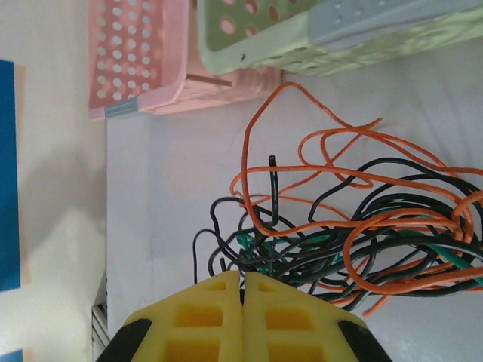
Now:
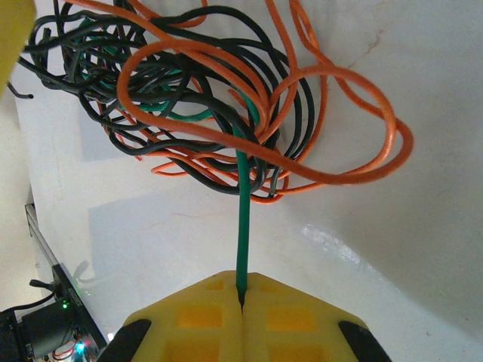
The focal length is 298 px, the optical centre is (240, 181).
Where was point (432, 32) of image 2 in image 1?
out of view
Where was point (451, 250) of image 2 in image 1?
out of view
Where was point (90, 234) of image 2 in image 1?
hidden
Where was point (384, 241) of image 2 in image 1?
out of view
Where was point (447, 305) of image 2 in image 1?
out of view
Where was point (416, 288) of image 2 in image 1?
out of view
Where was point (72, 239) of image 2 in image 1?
hidden
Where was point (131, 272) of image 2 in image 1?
out of view
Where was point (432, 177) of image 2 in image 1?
out of view
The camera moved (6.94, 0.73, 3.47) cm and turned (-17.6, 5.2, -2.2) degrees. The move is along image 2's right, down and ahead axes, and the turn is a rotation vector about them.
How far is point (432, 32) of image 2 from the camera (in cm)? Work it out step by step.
In image 1: out of view, so can't triangulate
Depth by eye ~ 7.1 cm
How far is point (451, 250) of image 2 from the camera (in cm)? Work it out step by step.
In image 1: out of view, so can't triangulate
Depth by eye ~ 7.7 cm
